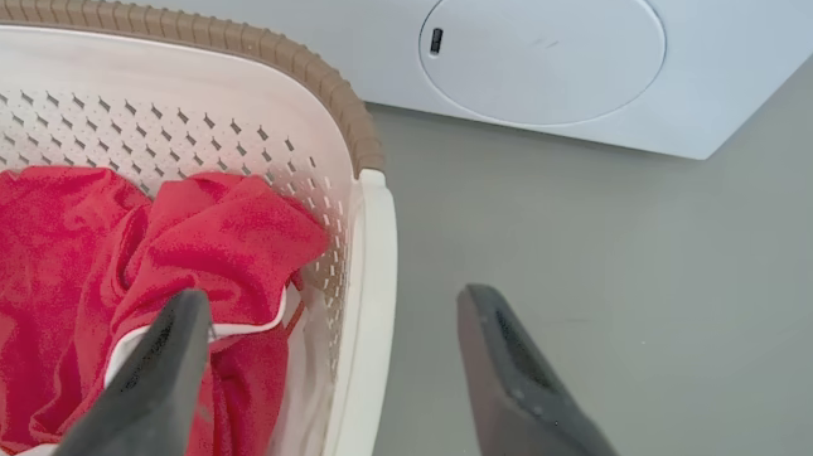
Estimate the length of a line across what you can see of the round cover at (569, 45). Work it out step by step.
Actual size ≈ 9.7 cm
Endpoints: (420, 45), (666, 45)
Size in pixels = 666 - 420 = 246 px
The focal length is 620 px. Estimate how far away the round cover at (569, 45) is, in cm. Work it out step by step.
Depth = focal length · actual size / size in pixels = 620 · 9.7 / 246 = 24.4 cm
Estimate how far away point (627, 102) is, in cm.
27.4
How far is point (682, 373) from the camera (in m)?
0.322
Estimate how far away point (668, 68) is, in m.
0.247
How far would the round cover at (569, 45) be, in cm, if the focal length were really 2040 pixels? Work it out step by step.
Depth = focal length · actual size / size in pixels = 2040 · 9.7 / 246 = 80.4 cm
